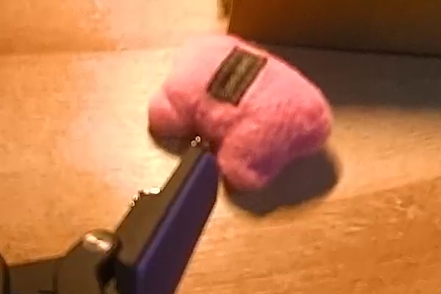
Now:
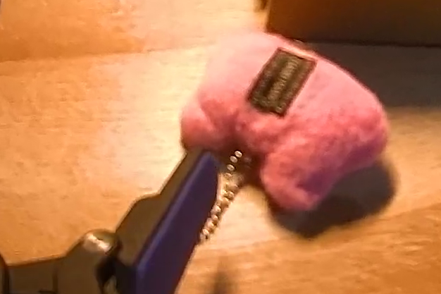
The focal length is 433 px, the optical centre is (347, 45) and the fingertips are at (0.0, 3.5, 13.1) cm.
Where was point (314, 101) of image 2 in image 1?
[265, 92]
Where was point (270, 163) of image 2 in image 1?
[225, 146]
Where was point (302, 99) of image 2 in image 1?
[254, 90]
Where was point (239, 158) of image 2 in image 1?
[198, 142]
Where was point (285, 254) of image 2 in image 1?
[238, 229]
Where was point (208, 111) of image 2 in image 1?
[173, 100]
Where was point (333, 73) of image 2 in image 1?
[282, 69]
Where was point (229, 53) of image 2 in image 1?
[193, 52]
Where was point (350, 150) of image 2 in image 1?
[295, 137]
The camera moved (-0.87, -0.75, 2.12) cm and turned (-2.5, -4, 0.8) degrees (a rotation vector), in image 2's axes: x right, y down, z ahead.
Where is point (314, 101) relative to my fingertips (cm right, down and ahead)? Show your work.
Same point in image 1: (265, 92)
Lens distortion: small
With the camera's turn undone = (265, 92) rotated by (2.5, 4, -0.8) degrees = (297, 73)
Disparity in y = 73 − 101 = -28 px
Pixels from centre = 73 − 45 = 28 px
Depth = (focal length × move down − pixels from centre × move ahead) ÷ disparity = (433 × (-0.75) − 28 × 2.12) ÷ (-28) = (-324.75 − 59.36) ÷ (-28) = -384.11 ÷ (-28) = 13.7 cm
Right of the camera = (x − centre x) × depth ÷ focal length = (314 − 347) × 13.7 ÷ 433 = -1.0 cm
Down from the camera = (y − centre y) × depth ÷ focal length = (101 − 45) × 13.7 ÷ 433 = 1.8 cm
Offset = (right, down, depth) − fingertips = (-1.0, 1.8, 13.7) − (0.0, 3.5, 13.1) = (-1.0, -1.7, 0.6) cm
Between the fingers? maybe
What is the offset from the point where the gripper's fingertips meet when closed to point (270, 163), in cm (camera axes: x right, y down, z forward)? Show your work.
Same point in image 1: (225, 146)
Lens distortion: small
With the camera's turn undone = (225, 146) rotated by (2.5, 4, -0.8) degrees = (259, 126)
Disparity in y = 126 − 163 = -37 px
Pixels from centre = 126 − 45 = 81 px
Depth = (focal length × move down − pixels from centre × move ahead) ÷ disparity = (433 × (-0.75) − 81 × 2.12) ÷ (-37) = (-324.75 − 171.72) ÷ (-37) = -496.47 ÷ (-37) = 13.4 cm
Right of the camera ≈ -2.5 cm
Down from the camera ≈ 3.8 cm
Offset = (right, down, depth) − fingertips = (-2.5, 3.8, 13.4) − (0.0, 3.5, 13.1) = (-2.5, 0.3, 0.3) cm
Between the fingers? maybe
